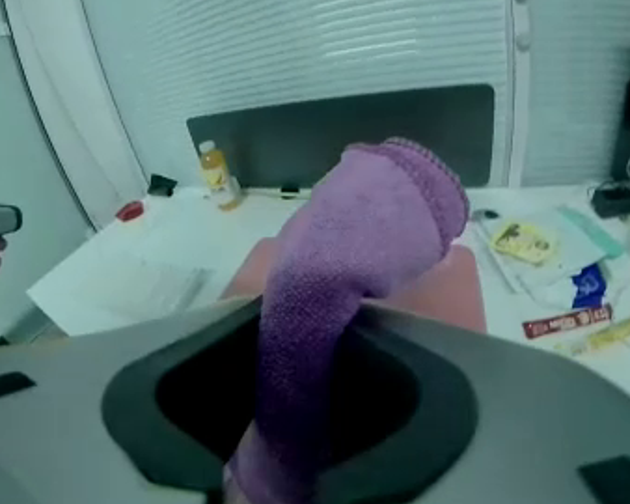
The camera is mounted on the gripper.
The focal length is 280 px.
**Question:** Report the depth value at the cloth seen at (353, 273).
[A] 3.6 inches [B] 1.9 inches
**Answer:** [A]

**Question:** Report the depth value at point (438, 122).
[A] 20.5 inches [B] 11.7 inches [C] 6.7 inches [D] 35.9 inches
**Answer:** [A]

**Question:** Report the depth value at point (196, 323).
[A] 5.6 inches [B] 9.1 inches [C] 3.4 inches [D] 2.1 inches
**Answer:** [C]

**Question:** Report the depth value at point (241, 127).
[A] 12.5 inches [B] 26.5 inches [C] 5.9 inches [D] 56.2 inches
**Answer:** [B]

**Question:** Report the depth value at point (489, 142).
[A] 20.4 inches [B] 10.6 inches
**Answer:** [A]

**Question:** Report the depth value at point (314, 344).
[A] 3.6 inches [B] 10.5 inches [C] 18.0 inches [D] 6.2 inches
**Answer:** [A]

